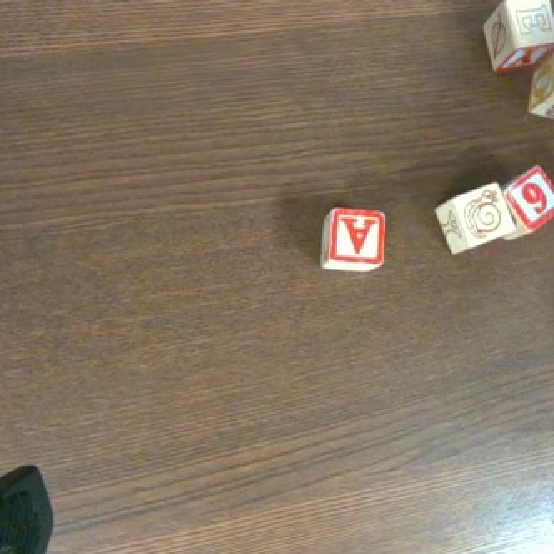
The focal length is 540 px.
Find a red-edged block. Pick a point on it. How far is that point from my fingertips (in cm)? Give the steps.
Where the fingertips would meet: at (313, 493), depth: about 9.5 cm
Red-edged block: at (356, 226), depth: about 29.5 cm
Forward = object depth - fingertip depth = 29.5 - 9.5 = 20.0 cm
Right of the fingertips: about 2.1 cm
Down from the fingertips: about -7.5 cm
Straight-line distance = sqrt(forward^2 + right^2 + down^2) = sqrt(20.0^2 + 2.1^2 + (-7.5)^2) = 21.5 cm
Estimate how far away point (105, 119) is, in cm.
30.9
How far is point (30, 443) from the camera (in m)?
0.29
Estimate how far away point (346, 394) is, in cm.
32.0
